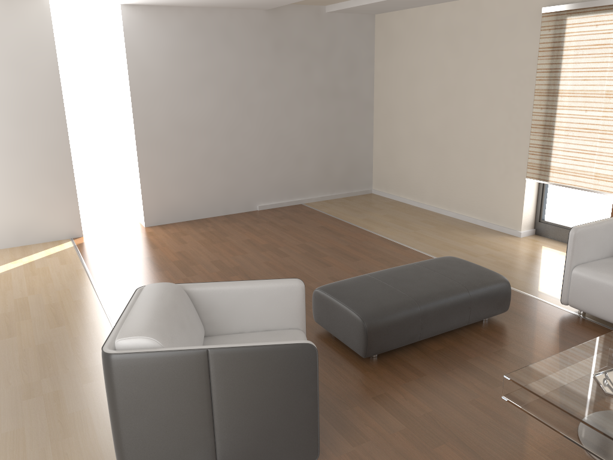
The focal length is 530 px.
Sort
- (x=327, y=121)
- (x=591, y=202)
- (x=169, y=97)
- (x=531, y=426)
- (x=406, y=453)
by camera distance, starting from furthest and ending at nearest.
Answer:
(x=327, y=121) → (x=169, y=97) → (x=591, y=202) → (x=531, y=426) → (x=406, y=453)

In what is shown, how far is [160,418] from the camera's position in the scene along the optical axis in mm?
2277

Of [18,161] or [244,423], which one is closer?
[244,423]

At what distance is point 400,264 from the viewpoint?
5.02 metres

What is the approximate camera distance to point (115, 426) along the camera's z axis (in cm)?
228

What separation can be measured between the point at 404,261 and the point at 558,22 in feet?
8.74

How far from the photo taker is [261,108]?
22.4ft

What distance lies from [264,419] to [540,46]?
460 centimetres

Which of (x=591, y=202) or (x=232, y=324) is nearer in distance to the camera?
(x=232, y=324)

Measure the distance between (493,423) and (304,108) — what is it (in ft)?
17.1

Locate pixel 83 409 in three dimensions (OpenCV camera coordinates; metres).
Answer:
(-1.23, 0.99, 2.92)

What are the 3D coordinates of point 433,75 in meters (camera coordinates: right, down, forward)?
(1.56, -1.90, 6.53)

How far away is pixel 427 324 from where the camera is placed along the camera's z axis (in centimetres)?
343

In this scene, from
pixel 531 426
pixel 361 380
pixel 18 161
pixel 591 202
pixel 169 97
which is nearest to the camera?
pixel 531 426

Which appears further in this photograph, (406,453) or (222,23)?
(222,23)

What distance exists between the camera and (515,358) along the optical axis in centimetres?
335

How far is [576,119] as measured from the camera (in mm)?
4977

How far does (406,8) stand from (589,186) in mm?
3221

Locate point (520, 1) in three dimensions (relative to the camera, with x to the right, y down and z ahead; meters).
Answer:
(2.14, -2.29, 5.32)

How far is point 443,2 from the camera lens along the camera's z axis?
20.3ft

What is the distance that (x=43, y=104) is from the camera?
5605 mm

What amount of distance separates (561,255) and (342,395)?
3.22 metres

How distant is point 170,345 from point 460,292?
2051 millimetres
